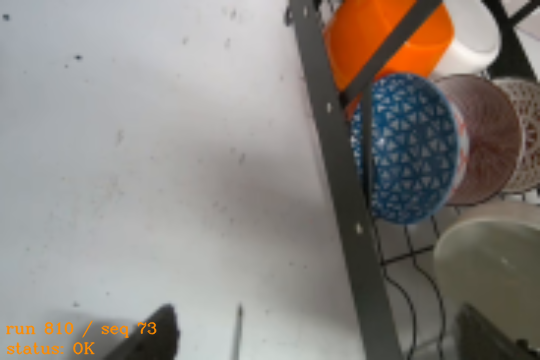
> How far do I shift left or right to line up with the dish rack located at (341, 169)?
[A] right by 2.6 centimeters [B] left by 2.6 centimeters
[A]
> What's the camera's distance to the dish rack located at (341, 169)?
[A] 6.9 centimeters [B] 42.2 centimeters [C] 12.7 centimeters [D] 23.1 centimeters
[D]
